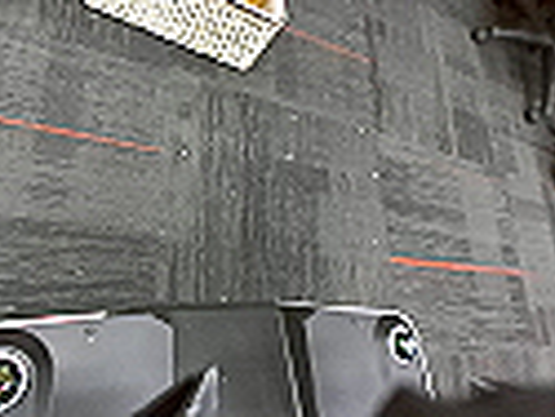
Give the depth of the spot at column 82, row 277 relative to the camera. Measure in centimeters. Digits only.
67.9
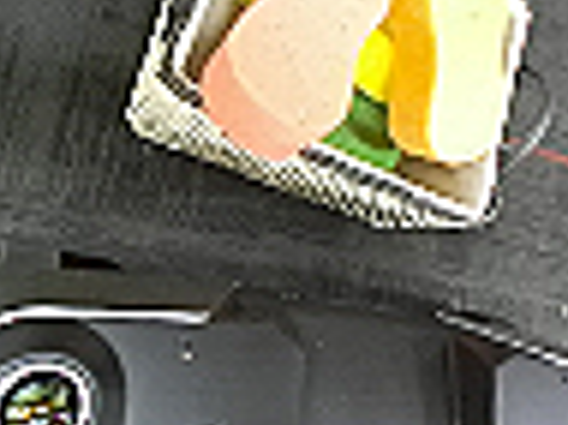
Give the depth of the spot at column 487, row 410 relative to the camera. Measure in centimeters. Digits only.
47.2
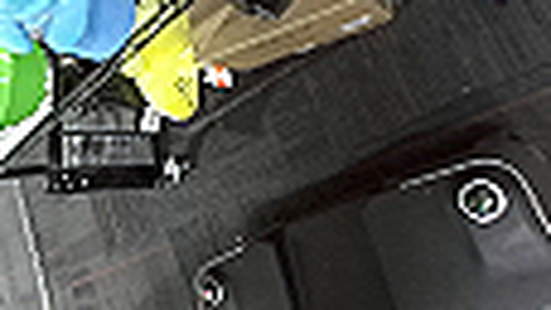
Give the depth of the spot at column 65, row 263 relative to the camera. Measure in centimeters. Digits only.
168.5
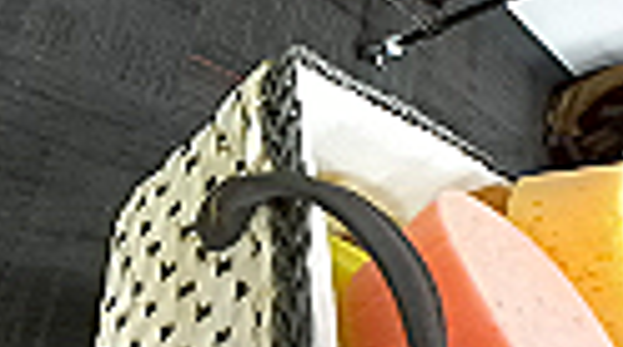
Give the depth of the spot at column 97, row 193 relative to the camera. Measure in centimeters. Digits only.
71.1
